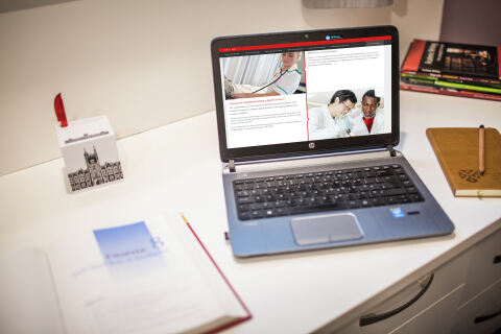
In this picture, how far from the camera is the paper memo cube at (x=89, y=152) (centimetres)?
approx. 117 cm
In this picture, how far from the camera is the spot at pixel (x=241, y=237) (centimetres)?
approx. 105 cm
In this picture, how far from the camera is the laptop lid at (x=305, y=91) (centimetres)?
approx. 119 cm
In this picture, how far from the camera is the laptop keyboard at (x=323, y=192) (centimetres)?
approx. 113 cm
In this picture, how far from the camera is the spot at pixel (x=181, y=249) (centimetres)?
approx. 103 cm
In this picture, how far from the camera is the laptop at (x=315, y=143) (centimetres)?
approx. 120 cm
